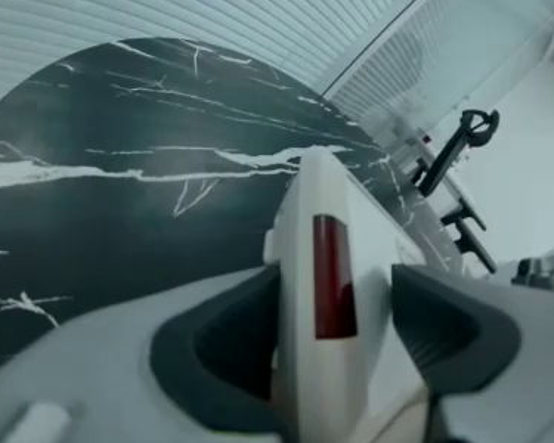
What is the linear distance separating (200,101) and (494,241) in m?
2.918

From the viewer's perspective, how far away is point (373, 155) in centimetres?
48.5

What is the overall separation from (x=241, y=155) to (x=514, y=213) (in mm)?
2873

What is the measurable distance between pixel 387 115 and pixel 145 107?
3.149 ft

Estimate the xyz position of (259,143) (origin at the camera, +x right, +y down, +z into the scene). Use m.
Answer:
(-0.022, -0.085, 0.239)

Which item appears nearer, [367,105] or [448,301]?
[448,301]

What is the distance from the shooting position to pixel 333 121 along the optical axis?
0.439 metres

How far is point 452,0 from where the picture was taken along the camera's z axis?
0.312 meters

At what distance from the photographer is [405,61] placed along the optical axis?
1.735 ft

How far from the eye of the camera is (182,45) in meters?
0.244

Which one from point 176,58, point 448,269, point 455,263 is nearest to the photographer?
point 176,58

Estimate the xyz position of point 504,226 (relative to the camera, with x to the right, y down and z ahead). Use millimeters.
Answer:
(2395, 223, 1693)

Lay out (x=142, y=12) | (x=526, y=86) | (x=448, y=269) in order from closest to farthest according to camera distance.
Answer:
(x=142, y=12)
(x=448, y=269)
(x=526, y=86)

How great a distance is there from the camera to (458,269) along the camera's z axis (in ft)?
1.373

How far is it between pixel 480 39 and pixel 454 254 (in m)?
0.956

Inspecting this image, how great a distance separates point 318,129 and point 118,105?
0.304 meters

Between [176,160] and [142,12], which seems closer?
[176,160]

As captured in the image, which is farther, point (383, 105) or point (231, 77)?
point (383, 105)

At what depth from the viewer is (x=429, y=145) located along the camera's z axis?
1.226m

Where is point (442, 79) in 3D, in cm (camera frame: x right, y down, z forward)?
(74.8, -62.5, 69.3)

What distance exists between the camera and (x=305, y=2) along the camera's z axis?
310 millimetres

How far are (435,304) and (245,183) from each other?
166 millimetres

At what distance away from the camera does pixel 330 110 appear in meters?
0.478
